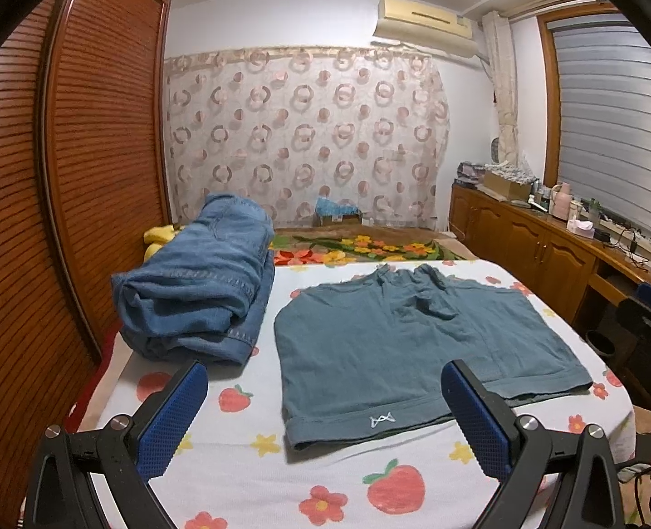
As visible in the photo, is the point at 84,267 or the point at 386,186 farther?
the point at 386,186

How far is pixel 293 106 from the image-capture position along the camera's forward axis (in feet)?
5.885

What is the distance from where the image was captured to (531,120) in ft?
4.735

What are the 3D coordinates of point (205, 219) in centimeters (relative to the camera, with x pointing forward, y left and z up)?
(39.4, 18.0, 7.1)

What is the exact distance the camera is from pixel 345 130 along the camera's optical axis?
1904 millimetres

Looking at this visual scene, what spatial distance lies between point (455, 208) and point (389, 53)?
4.515ft

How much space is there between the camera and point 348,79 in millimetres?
1738

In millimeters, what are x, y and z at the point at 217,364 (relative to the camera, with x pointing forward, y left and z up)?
(277, 119, -108)

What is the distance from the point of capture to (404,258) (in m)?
1.230

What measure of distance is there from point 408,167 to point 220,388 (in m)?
2.117

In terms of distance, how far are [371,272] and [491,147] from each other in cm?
226.0

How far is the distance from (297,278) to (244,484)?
33.9cm

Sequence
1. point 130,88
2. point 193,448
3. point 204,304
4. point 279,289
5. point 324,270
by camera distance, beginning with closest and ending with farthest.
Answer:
point 193,448
point 204,304
point 279,289
point 324,270
point 130,88

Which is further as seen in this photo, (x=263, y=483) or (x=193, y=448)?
(x=193, y=448)

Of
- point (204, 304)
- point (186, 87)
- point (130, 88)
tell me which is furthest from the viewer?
point (186, 87)

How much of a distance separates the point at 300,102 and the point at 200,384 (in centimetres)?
209.3

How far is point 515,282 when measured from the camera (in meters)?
0.466

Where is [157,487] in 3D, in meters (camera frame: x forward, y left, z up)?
(0.137, 0.134, -0.171)

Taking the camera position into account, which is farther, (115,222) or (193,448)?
(115,222)

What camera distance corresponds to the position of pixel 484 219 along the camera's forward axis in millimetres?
1759

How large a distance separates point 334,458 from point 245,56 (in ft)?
7.472

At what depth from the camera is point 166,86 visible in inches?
62.03

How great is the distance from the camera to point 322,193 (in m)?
2.081
